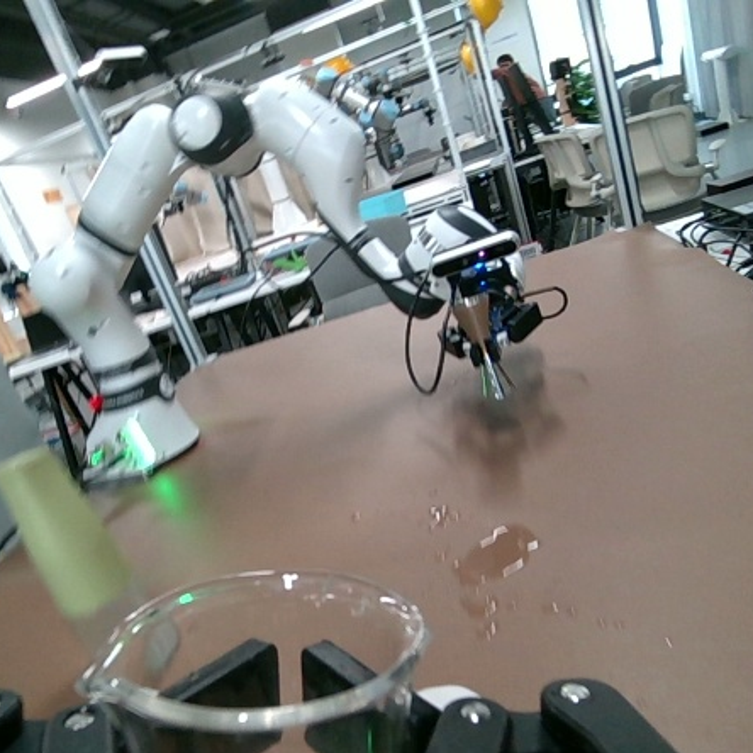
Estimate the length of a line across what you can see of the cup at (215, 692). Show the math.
Actual size ≈ 5.4 cm
Opposite edges: (83, 692), (411, 692)
Apparent size = 411 - 83 = 328 px
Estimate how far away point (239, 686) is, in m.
0.128
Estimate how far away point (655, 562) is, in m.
0.528
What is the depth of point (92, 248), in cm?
101.4
